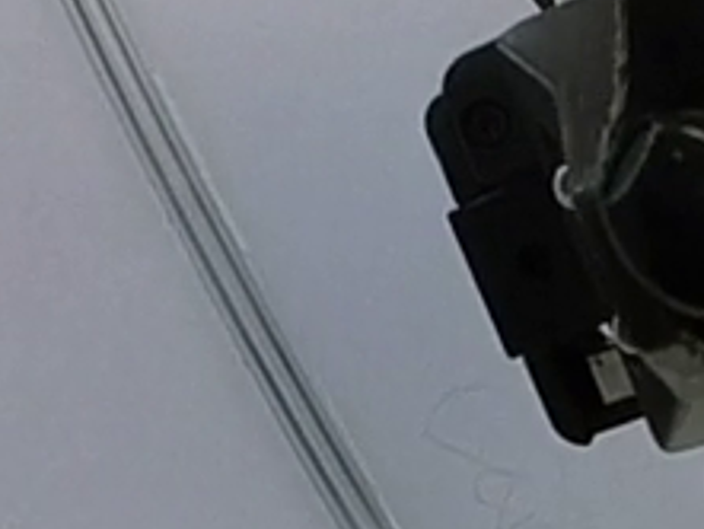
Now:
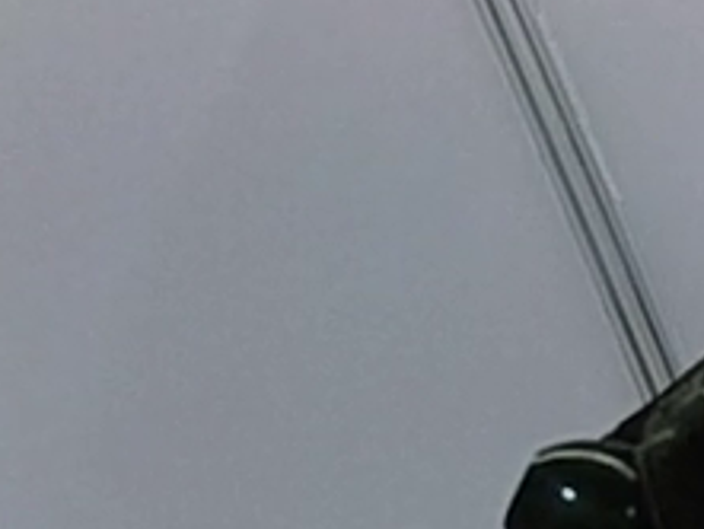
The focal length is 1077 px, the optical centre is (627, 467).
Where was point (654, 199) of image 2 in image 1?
[281, 245]
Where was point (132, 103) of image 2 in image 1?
out of view
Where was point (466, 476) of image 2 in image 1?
out of view
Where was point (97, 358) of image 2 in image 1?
out of view
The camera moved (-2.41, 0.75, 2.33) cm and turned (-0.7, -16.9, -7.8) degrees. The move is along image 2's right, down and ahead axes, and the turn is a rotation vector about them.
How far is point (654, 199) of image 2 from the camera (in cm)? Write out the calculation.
In image 1: (281, 245)
Lens distortion: too large to triangulate
Depth ≈ 91.8 cm
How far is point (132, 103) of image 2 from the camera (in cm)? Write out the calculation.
In image 1: out of view, so can't triangulate
Depth ≈ 66.4 cm
